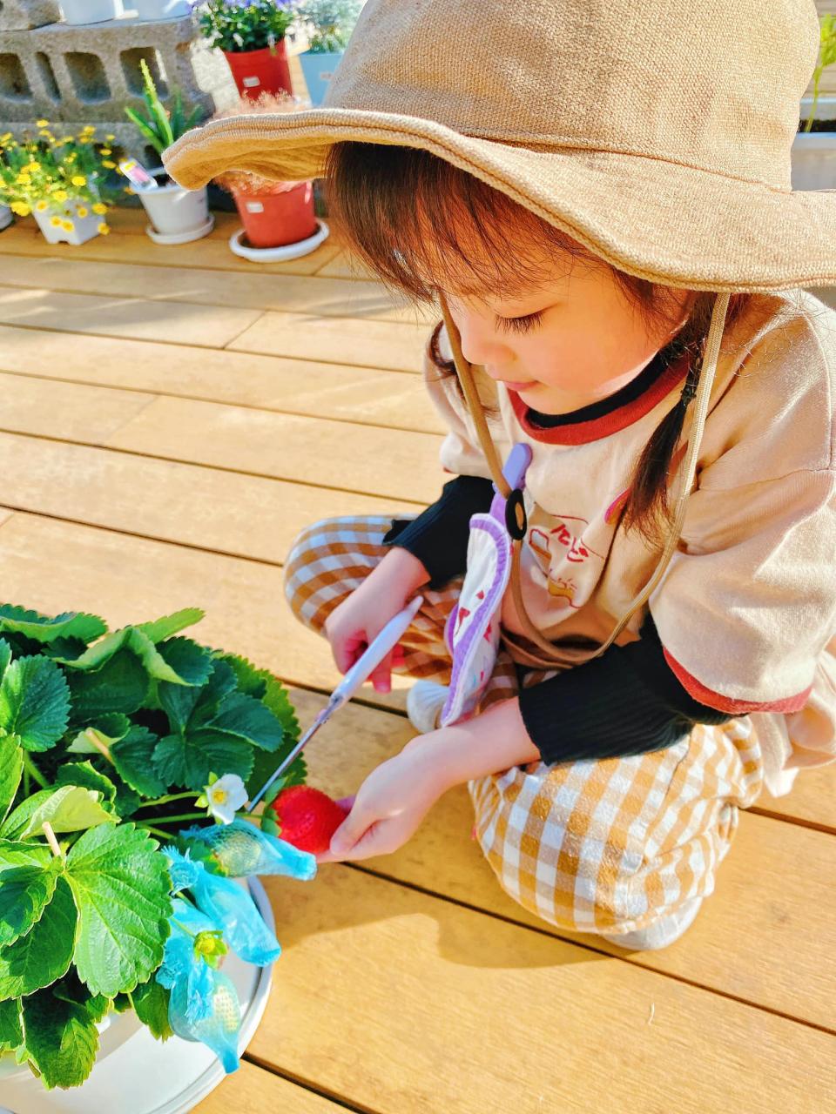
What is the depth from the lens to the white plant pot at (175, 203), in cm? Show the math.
Edge pixels: (138, 198), (207, 198)
Physical span parallel to the image plane ≈ 17.4 cm
Apparent span = 207 - 138 = 69 px
Focal length ≈ 870 px
Depth = focal length × physical span / apparent span = 870 × 17.4 / 69 = 219.4 cm
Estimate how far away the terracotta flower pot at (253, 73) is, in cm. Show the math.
Edge pixels: (232, 77), (289, 65)
Physical span parallel to the image plane ≈ 14.5 cm
Apparent span = √((289 - 232)² + (77 - 65)²) = 58 px
Depth = focal length × physical span / apparent span = 870 × 14.5 / 58 = 217.5 cm
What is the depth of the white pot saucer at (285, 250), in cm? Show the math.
Edge pixels: (229, 249), (328, 237)
Physical span parallel to the image plane ≈ 23.4 cm
Apparent span = √((328 - 229)² + (249 - 237)²) = 100 px
Depth = focal length × physical span / apparent span = 870 × 23.4 / 100 = 203.6 cm
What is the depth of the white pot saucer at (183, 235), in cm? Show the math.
Edge pixels: (148, 236), (215, 224)
Physical span parallel to the image plane ≈ 17.4 cm
Apparent span = √((215 - 148)² + (236 - 224)²) = 68 px
Depth = focal length × physical span / apparent span = 870 × 17.4 / 68 = 222.6 cm
